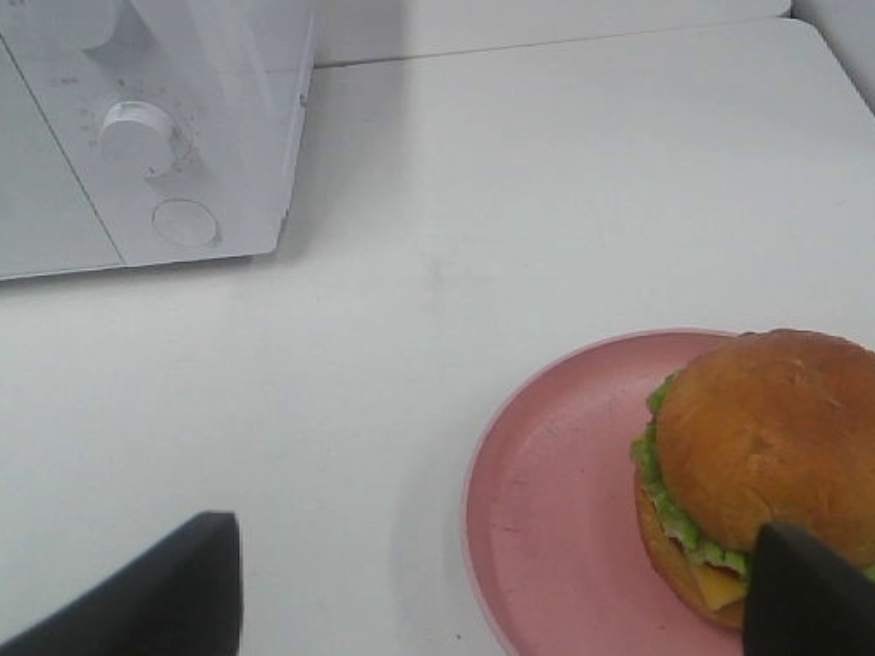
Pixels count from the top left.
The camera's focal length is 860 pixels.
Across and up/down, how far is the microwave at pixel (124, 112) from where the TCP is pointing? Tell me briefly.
Shift it 0.184m to the left and 0.029m up.
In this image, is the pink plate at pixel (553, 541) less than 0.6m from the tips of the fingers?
Yes
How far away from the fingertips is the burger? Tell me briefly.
0.209m, roughly.
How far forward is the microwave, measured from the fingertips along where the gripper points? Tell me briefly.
0.357m ahead.
